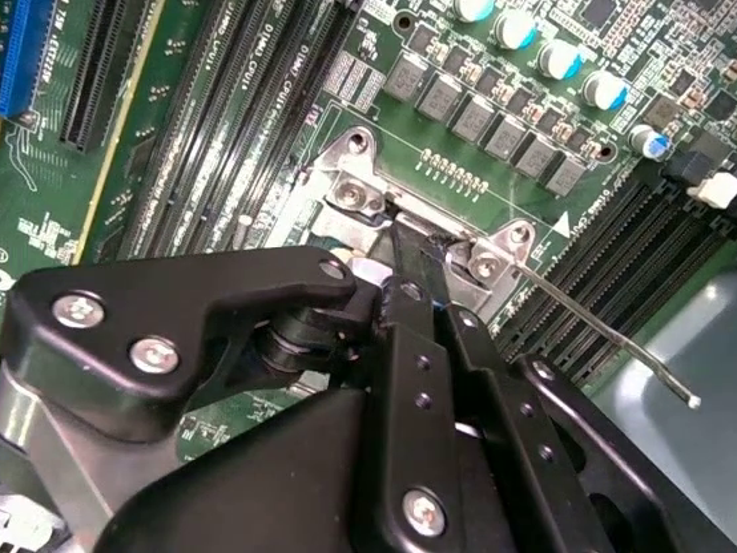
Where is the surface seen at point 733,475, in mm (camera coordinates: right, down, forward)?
(98, 53, 138)

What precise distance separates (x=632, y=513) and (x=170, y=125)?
141 millimetres

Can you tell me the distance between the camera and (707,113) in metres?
0.142

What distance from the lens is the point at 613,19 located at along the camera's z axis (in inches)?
5.17

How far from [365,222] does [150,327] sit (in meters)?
0.090

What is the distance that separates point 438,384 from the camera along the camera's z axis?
0.289 feet

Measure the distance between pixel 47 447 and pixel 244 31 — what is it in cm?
10.9

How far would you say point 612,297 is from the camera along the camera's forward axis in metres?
0.168

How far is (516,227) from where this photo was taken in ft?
0.517

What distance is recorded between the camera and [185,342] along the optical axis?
0.238 ft

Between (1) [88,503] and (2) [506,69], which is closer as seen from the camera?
(1) [88,503]

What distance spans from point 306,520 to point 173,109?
4.64 inches

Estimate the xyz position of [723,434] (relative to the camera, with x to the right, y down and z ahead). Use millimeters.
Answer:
(100, 45, 146)

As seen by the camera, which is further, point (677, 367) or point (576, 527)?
point (677, 367)

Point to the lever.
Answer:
(611, 336)

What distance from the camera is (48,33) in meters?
0.135

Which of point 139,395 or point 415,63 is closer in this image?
point 139,395

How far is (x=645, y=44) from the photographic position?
134 mm
